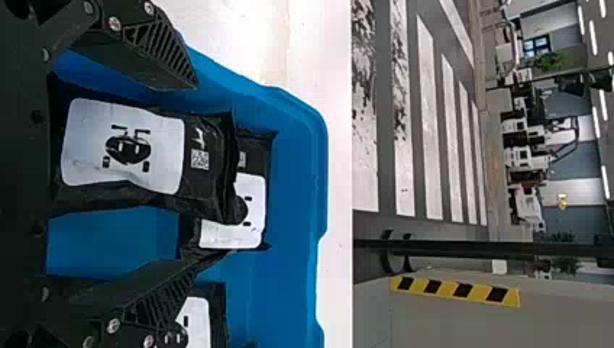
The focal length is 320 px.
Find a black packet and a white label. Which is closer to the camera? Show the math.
Black packet: pixel (203, 199), depth ≈ 22.9 cm
White label: pixel (125, 141), depth ≈ 19.8 cm
Compare the depths: 19.8 < 22.9
Answer: white label
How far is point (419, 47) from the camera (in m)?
3.353
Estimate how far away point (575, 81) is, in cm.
532.1
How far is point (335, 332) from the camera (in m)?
0.420
